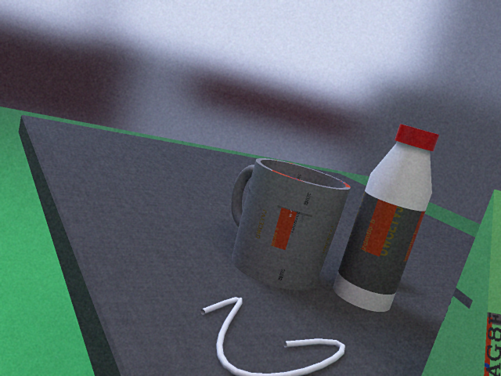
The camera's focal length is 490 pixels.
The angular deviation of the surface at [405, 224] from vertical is 0 degrees.
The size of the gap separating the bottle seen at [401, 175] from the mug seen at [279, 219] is 0.5 inches.
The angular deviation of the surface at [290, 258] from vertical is 2 degrees.
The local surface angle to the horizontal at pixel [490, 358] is 65 degrees.
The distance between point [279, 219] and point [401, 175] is 3.8 inches.
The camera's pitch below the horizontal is 12 degrees.
